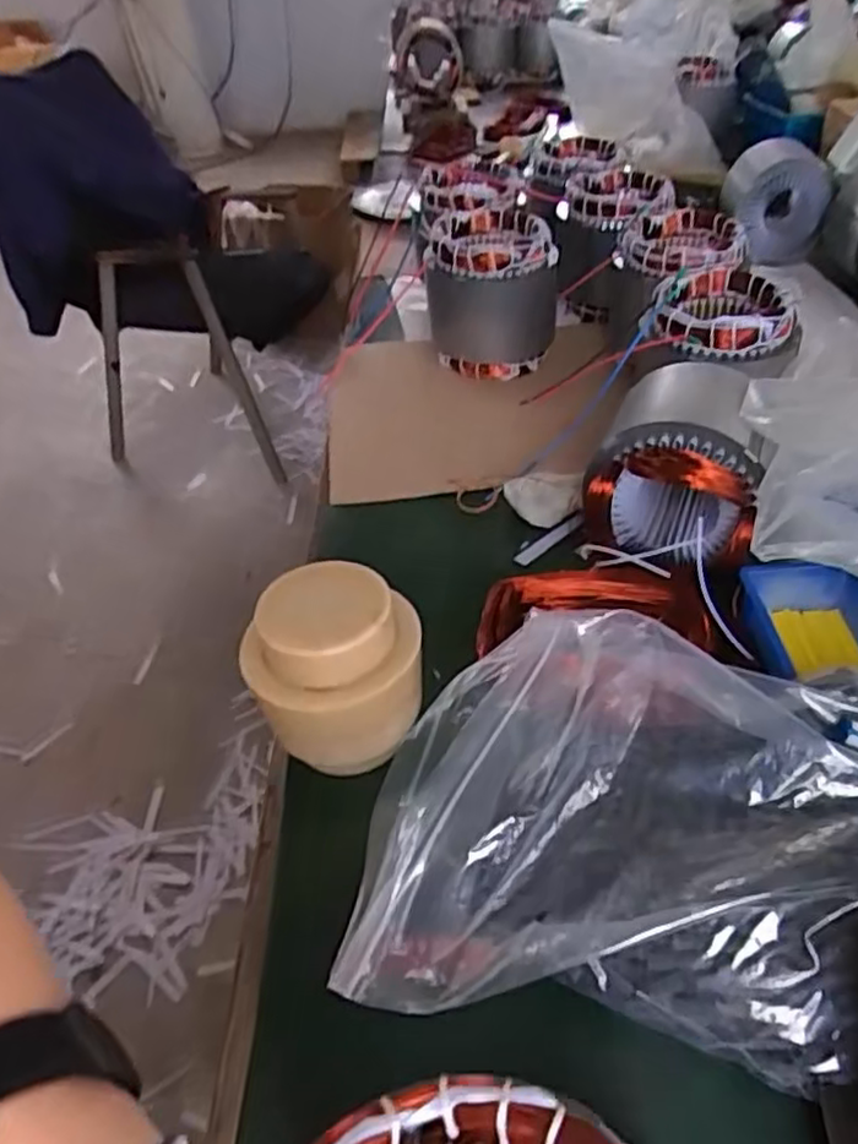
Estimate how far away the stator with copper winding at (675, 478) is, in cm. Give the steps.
Opposite edges: (675, 363), (675, 569)
Actual span ≈ 17.3 cm
Span in the image = 569 - 363 = 206 px
Focal length ≈ 790 px
Distance = focal length × actual span / span in the image = 790 × 17.3 / 206 = 66.3 cm
